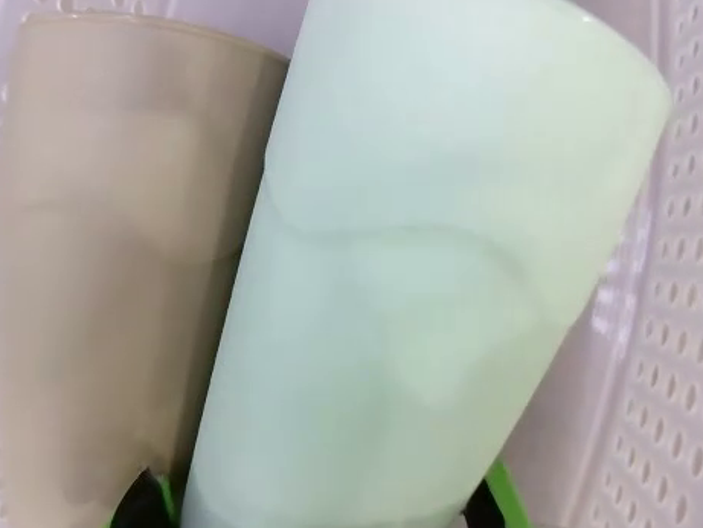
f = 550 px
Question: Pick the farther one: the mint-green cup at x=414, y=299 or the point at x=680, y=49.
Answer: The point at x=680, y=49.

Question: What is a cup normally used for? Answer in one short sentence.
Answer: It is normally used for holding a drink.

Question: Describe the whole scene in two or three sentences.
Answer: Two smooth cup-like objects, one beige and one pale mint green, lie side by side in a pale plastic basket with small holes in its side. Green and black gripper tips show at the bottom edge of the photo.

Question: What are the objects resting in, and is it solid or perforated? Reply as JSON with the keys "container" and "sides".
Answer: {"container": "plastic basket", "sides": "perforated"}

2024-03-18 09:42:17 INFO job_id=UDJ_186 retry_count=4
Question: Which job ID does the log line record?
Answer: UDJ_186

